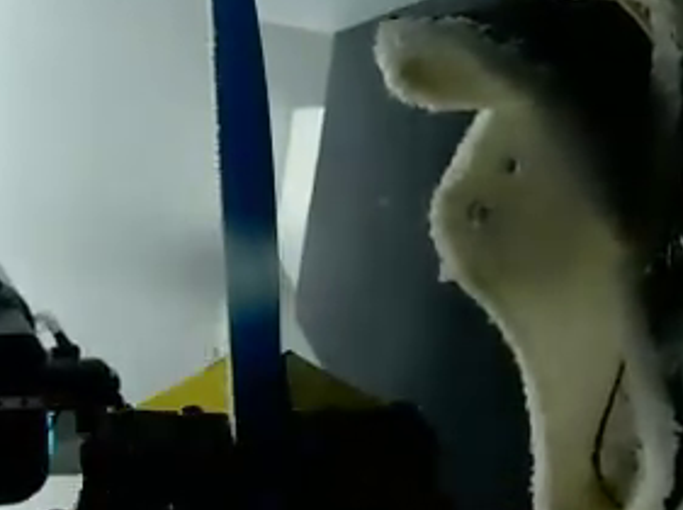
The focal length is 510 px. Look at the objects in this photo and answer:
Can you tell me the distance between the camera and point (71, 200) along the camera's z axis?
53.53 inches

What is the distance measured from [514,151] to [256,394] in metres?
0.115

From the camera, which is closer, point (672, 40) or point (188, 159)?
point (672, 40)

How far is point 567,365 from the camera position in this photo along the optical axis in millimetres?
164

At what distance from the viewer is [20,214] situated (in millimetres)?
1325

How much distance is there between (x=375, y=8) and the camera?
46.5 centimetres

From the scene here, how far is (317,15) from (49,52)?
3.639 ft

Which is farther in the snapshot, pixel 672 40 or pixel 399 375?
pixel 399 375

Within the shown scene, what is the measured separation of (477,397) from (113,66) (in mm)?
1382

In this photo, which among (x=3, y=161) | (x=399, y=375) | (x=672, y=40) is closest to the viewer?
(x=672, y=40)

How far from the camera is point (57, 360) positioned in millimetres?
243

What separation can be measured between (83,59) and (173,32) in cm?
27.9

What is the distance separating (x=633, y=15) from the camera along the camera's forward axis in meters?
0.099

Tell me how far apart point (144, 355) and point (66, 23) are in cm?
105.8

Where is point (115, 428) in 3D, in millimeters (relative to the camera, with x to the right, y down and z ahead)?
(-36, 30, 76)

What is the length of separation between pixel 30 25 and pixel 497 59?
1570mm

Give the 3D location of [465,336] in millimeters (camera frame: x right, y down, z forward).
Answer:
(80, 53, 322)

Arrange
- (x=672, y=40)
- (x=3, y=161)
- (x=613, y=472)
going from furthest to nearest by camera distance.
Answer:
(x=3, y=161), (x=613, y=472), (x=672, y=40)

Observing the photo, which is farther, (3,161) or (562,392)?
(3,161)

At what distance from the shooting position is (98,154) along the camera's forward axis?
1.348 m

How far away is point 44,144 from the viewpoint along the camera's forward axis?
1.296 meters

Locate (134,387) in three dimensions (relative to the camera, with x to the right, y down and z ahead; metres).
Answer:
(-0.654, 0.451, 1.546)

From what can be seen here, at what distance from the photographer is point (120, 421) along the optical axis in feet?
0.256
